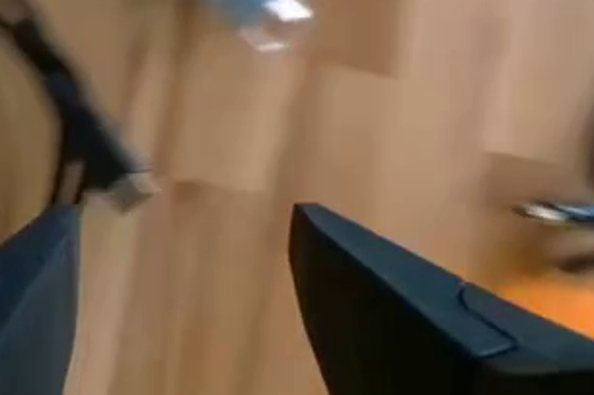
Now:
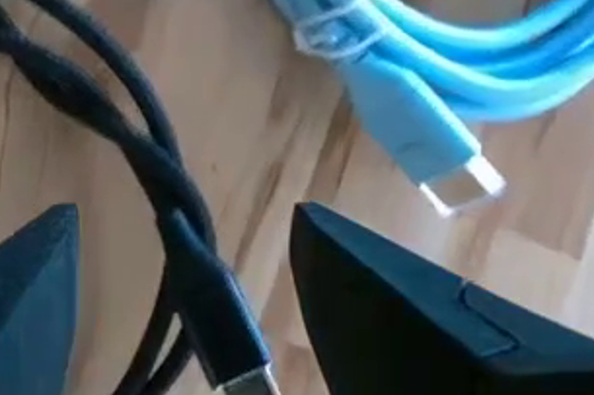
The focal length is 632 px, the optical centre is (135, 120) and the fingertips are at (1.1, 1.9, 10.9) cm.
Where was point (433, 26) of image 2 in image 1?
out of view
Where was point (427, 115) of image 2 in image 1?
out of view
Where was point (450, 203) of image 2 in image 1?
[274, 43]
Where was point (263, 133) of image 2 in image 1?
[121, 16]
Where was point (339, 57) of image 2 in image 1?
out of view
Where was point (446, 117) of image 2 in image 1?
out of view
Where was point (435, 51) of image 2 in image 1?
out of view
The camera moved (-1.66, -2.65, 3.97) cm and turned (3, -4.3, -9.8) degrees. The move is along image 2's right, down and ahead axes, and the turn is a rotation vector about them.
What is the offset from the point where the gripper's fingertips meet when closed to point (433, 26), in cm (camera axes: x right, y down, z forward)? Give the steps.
Same point in image 1: out of view, so can't triangulate
Depth by eye ≈ 15.8 cm
Right of the camera = (x - centre x) * depth / focal length = (433 - 135) * 15.8 / 632 = 7.5 cm
Down from the camera = (y - centre y) * depth / focal length = (26 - 120) * 15.8 / 632 = -2.4 cm
Offset = (right, down, depth) - fingertips = (7.5, -2.4, 15.8) - (1.1, 1.9, 10.9) = (6.4, -4.3, 4.9) cm
If I closed now, would that point be between the fingertips? no
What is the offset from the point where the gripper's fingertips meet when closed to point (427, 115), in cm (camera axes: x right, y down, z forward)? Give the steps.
Same point in image 1: out of view, so can't triangulate
Depth by eye ≈ 14.7 cm
Right of the camera = (x - centre x) * depth / focal length = (427 - 135) * 14.7 / 632 = 6.8 cm
Down from the camera = (y - centre y) * depth / focal length = (115 - 120) * 14.7 / 632 = -0.1 cm
Offset = (right, down, depth) - fingertips = (6.8, -0.1, 14.7) - (1.1, 1.9, 10.9) = (5.7, -2.0, 3.8) cm
If I closed now, would that point be between the fingertips? no
